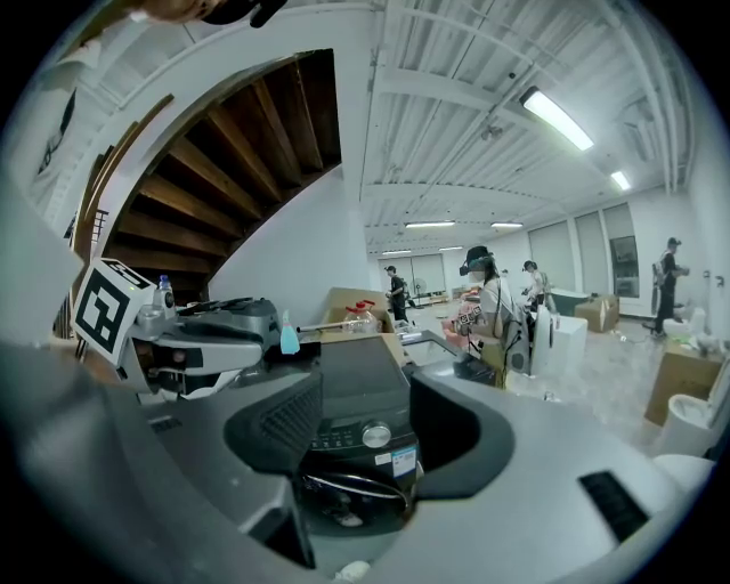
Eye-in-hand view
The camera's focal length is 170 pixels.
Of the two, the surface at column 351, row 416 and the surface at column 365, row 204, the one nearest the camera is the surface at column 351, row 416.
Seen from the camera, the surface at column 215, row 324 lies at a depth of 5.7 inches.
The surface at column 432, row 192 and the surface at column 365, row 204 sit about 48.0 inches from each other.
